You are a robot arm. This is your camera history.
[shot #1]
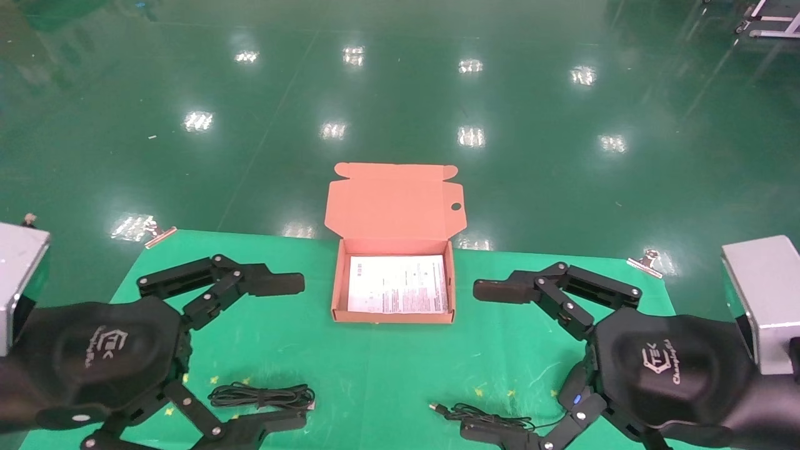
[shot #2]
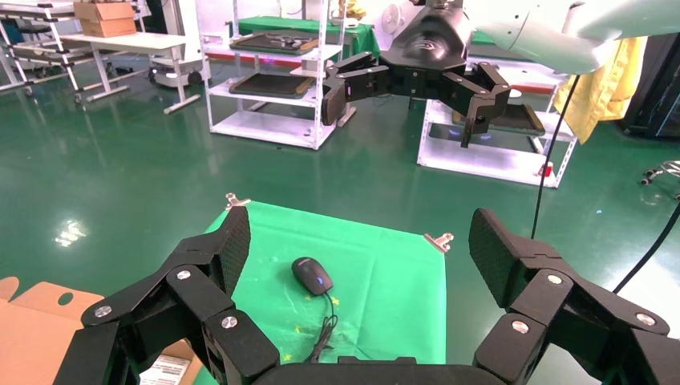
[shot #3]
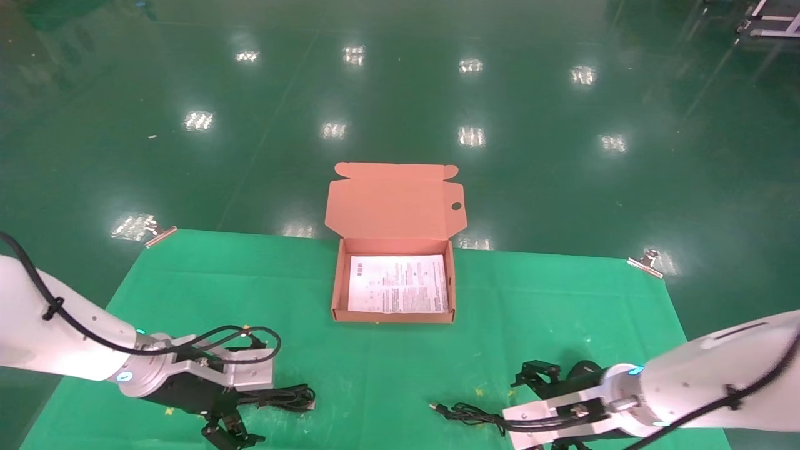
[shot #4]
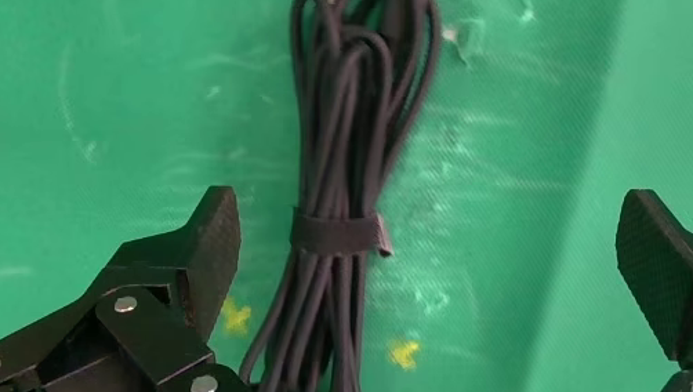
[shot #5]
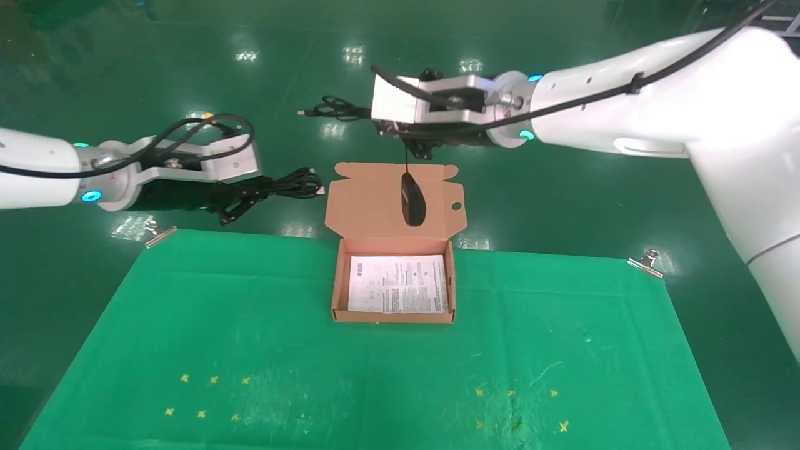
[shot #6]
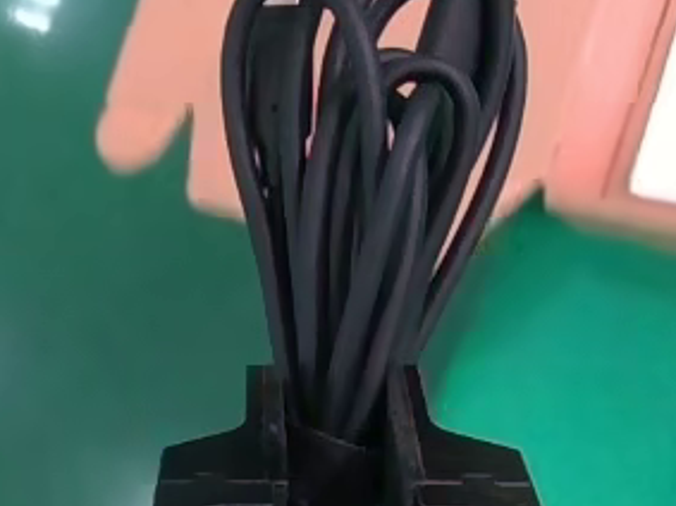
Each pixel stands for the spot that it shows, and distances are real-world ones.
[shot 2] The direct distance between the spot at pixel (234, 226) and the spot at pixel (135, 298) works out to 1.9 inches.
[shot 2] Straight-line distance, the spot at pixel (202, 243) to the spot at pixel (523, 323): 4.1 inches.
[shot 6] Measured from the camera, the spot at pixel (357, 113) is 6.1 inches away.
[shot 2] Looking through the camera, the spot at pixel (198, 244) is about 4.9 inches away.
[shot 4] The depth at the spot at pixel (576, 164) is 9.4 inches.
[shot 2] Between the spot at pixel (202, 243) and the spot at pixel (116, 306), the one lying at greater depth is the spot at pixel (202, 243).
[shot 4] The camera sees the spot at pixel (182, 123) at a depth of 9.0 inches.
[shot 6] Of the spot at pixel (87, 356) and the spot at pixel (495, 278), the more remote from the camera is the spot at pixel (87, 356).
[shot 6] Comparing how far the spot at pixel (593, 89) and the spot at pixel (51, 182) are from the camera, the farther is the spot at pixel (51, 182).
